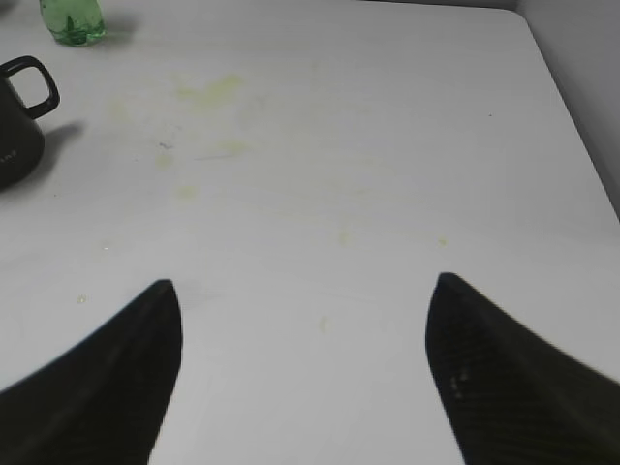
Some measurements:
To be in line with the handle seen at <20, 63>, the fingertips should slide 22.5 centimetres to the left.
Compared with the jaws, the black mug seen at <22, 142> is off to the left.
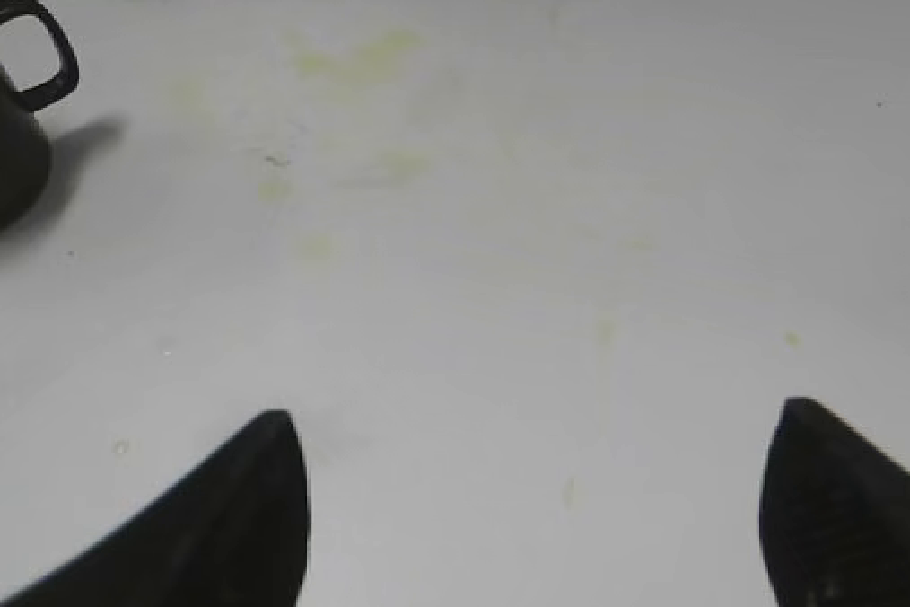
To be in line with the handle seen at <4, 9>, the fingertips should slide 22.8 centimetres to the left.
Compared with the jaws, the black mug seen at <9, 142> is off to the left.
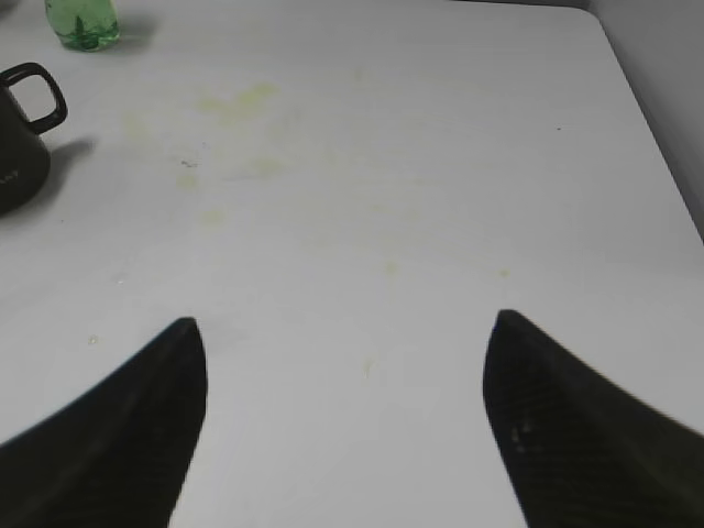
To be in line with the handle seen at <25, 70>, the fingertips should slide 22.4 centimetres to the left.
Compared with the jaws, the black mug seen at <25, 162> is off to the left.
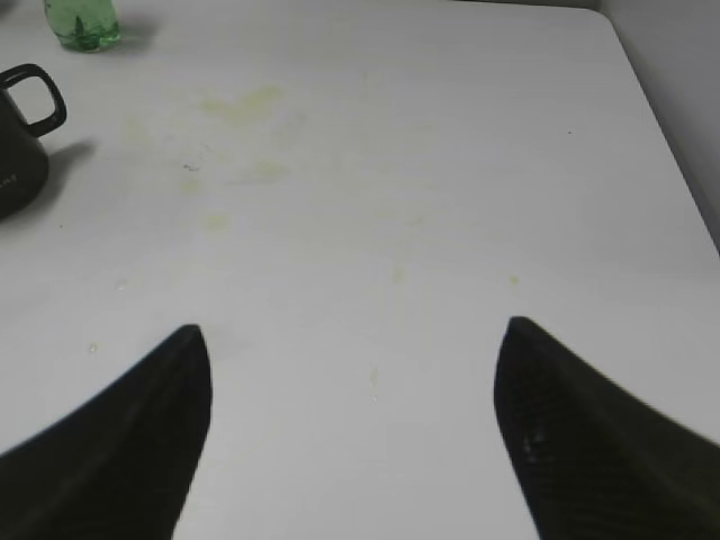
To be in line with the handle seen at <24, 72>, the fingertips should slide 22.5 centimetres to the left.
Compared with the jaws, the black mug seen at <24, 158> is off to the left.
